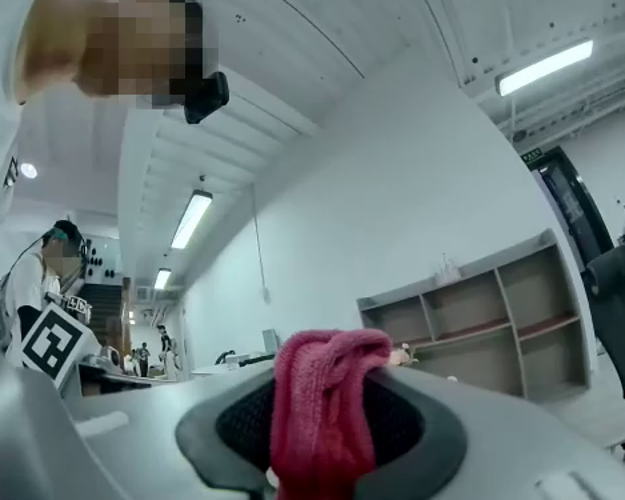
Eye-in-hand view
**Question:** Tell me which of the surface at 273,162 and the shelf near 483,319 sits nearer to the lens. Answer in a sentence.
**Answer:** Of the shelf near 483,319 and the surface at 273,162, the one nearer the lens is the shelf near 483,319.

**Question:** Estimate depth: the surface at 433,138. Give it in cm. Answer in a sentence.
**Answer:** The camera's distance to the surface at 433,138 comes out to 91.9 centimeters.

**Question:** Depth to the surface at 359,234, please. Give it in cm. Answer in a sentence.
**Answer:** Judging by eye, the surface at 359,234 is 118.3 centimeters from the camera.

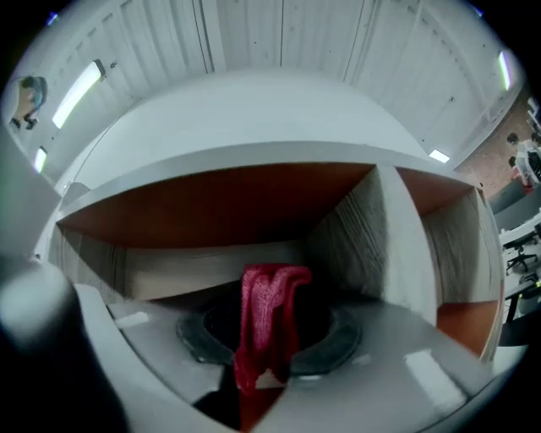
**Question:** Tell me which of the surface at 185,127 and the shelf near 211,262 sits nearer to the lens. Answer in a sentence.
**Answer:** Of the shelf near 211,262 and the surface at 185,127, the one nearer the lens is the shelf near 211,262.

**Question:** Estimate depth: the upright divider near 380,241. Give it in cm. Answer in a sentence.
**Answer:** The camera's distance to the upright divider near 380,241 comes out to 4.5 centimeters.

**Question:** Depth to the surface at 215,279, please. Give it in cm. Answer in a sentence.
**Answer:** Judging by eye, the surface at 215,279 is 14.4 centimeters from the camera.

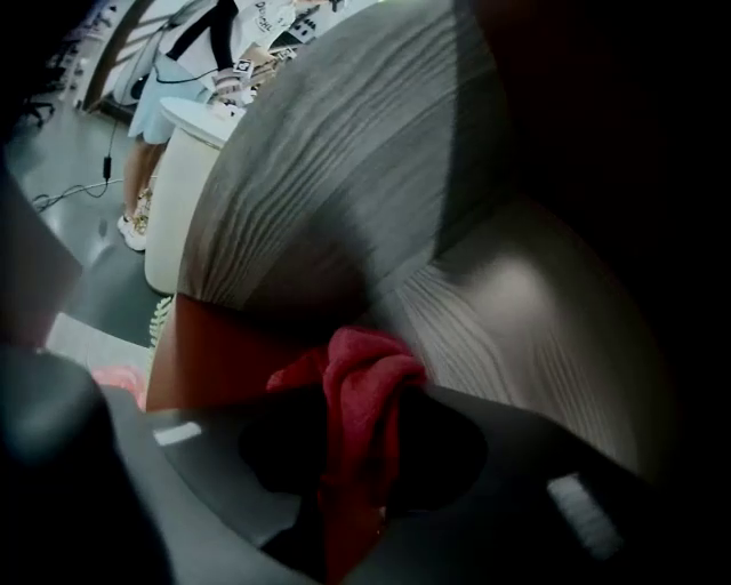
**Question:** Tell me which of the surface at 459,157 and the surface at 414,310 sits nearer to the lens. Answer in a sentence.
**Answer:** Of the surface at 414,310 and the surface at 459,157, the one nearer the lens is the surface at 459,157.

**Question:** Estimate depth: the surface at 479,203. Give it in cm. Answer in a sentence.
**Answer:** The camera's distance to the surface at 479,203 comes out to 9.2 centimeters.

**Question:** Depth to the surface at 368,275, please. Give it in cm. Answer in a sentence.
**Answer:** Judging by eye, the surface at 368,275 is 11.5 centimeters from the camera.

